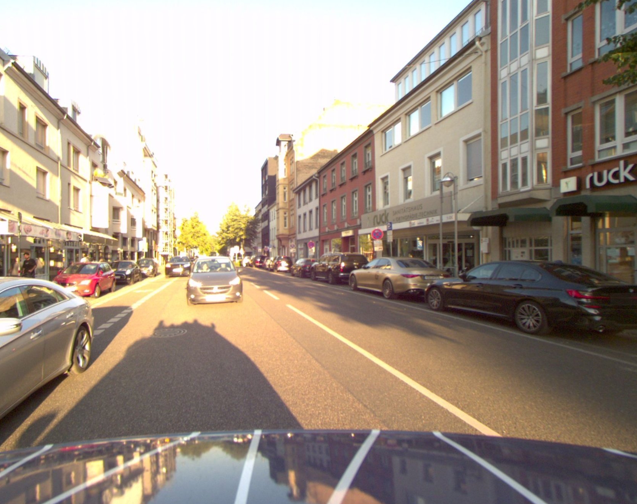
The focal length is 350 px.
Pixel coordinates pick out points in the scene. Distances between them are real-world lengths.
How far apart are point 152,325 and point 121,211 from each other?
2908cm

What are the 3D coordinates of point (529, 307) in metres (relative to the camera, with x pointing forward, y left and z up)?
(7.75, -4.06, -1.11)

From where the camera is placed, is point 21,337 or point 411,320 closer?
point 21,337

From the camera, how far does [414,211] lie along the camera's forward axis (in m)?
17.4

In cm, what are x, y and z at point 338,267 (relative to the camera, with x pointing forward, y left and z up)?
(1872, -90, -83)

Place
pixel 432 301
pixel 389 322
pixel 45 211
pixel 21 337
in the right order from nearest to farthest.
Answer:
1. pixel 21 337
2. pixel 389 322
3. pixel 432 301
4. pixel 45 211

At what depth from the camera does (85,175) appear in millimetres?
23372

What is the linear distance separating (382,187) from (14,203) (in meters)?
20.3

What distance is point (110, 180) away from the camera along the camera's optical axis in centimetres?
2958

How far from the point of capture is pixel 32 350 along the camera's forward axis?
3032 mm

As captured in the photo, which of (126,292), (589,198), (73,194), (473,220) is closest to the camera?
(589,198)

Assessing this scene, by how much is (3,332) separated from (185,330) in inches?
181

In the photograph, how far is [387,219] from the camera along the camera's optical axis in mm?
19765

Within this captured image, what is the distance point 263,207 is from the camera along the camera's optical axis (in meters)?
70.8

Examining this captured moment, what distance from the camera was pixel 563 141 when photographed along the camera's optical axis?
1205cm

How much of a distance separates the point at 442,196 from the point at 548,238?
3.59m

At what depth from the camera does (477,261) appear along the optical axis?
1770 cm

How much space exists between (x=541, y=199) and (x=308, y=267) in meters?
14.9

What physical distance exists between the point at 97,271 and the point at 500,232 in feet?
51.5

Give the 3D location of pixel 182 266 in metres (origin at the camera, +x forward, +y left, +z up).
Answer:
(24.25, 10.09, -1.06)

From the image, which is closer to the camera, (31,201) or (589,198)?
(589,198)

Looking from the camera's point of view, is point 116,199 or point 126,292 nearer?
point 126,292

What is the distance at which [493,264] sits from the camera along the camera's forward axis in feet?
47.5
